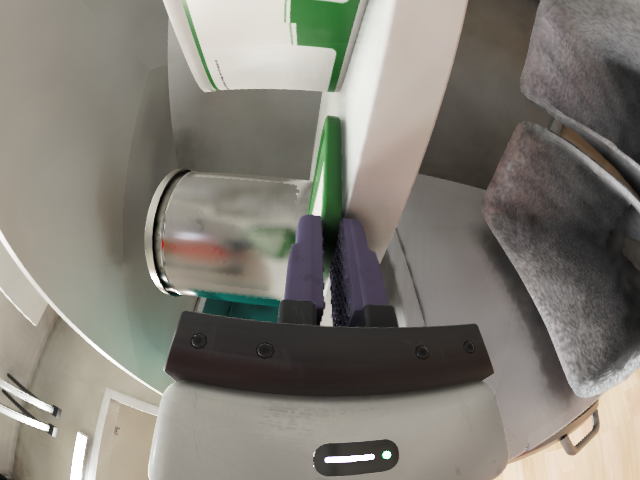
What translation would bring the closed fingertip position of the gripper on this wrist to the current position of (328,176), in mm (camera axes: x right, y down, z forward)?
(1, -35, -6)

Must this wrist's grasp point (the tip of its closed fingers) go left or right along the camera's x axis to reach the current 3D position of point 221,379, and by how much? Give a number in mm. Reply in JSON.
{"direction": "left", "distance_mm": 26}

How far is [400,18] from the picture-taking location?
61 millimetres

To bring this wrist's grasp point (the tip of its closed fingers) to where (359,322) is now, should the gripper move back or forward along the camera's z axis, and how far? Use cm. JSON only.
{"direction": "back", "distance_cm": 5.0}

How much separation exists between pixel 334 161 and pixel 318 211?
0.040 meters

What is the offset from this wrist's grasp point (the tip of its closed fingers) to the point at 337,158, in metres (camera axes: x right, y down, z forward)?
(0.006, -0.047, 0.000)

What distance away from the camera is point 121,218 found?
408 millimetres

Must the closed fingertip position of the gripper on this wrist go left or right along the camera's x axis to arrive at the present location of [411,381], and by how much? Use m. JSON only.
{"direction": "right", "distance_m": 0.021}

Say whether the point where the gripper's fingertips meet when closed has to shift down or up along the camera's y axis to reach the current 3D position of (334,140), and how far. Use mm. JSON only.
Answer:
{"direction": "up", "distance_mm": 60}

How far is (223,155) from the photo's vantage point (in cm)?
75.7

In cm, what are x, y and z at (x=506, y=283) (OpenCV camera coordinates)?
(28.5, 6.6, 30.7)

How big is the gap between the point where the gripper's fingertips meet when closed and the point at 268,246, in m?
0.210

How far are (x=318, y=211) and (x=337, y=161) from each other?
40 mm

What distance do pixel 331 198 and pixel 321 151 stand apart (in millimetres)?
80

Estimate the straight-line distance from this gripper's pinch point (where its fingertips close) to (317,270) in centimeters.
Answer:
4.1

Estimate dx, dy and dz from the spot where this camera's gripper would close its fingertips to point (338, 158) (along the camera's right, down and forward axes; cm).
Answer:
(0.7, -4.7, 0.0)

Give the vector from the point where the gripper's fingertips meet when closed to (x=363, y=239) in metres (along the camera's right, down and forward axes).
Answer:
(0.016, -0.003, -0.023)

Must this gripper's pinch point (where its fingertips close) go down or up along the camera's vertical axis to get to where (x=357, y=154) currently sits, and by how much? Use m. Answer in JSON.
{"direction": "up", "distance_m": 0.039}

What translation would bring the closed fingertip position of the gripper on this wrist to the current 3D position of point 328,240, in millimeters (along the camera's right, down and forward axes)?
(1, -3, -8)

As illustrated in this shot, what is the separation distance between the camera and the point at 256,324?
0.063m
